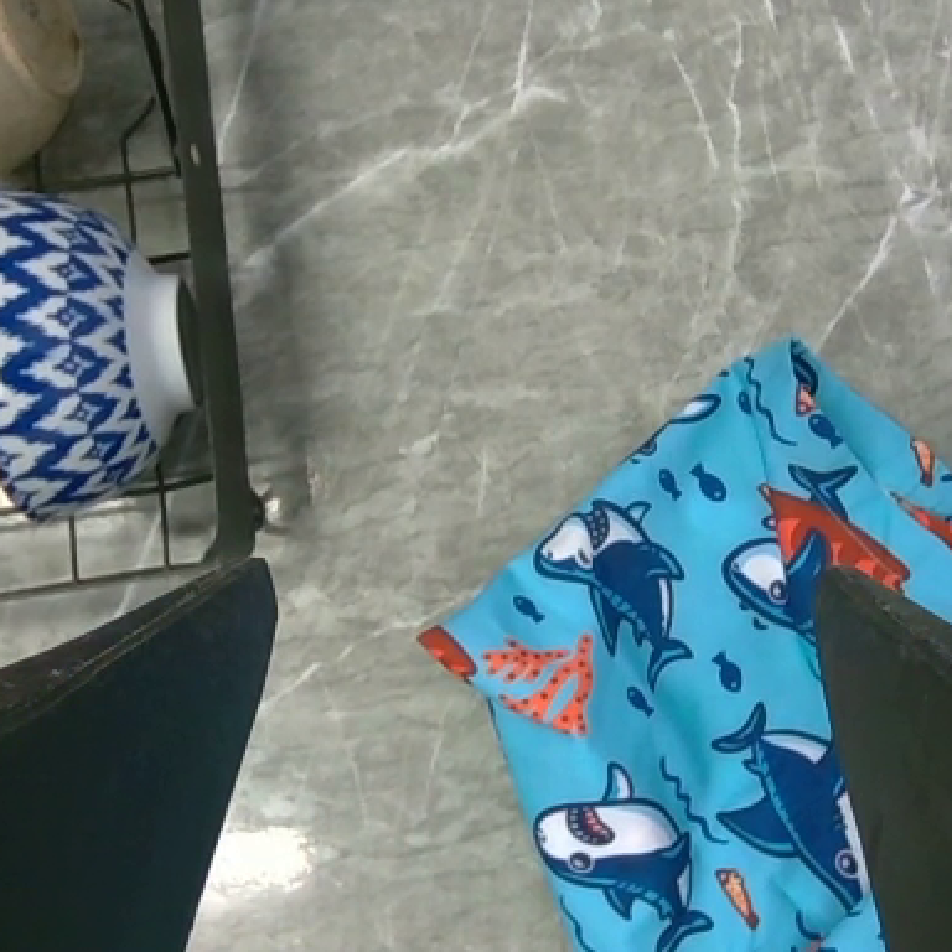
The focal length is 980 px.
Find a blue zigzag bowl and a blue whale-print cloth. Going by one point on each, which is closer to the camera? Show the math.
Blue zigzag bowl: pixel (70, 353), depth ≈ 29.8 cm
Blue whale-print cloth: pixel (638, 650), depth ≈ 38.1 cm
Comparison: 29.8 < 38.1
Closer to the camera: blue zigzag bowl
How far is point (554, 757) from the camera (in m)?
0.360
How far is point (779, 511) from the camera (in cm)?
37.6
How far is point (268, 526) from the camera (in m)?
0.404
